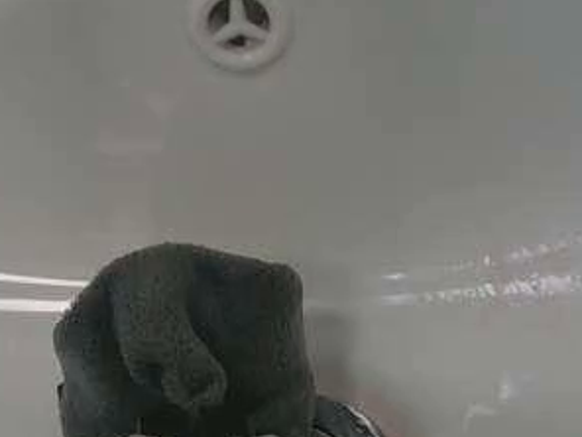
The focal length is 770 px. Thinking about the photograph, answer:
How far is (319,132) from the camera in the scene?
25.9 cm

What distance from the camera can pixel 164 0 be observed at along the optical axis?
0.239 meters

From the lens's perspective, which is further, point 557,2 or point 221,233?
point 221,233

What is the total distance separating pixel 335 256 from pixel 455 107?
64mm

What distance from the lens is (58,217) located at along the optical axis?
0.919 feet

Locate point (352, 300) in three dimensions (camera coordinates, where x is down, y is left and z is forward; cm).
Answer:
(2.9, -2.0, 27.3)

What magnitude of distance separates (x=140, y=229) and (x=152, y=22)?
0.251 ft

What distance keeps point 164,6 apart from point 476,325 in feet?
0.463

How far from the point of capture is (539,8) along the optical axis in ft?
0.765

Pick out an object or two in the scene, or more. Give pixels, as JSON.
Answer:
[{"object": "bunched towel", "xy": [189, 343]}]

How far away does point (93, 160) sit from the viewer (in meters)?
0.269

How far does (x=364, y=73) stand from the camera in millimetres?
248

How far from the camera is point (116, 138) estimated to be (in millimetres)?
265

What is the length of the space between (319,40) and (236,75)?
1.12 inches

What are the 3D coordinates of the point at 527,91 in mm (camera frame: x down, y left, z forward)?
(-38, -69, 245)

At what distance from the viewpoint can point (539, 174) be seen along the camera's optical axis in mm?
252
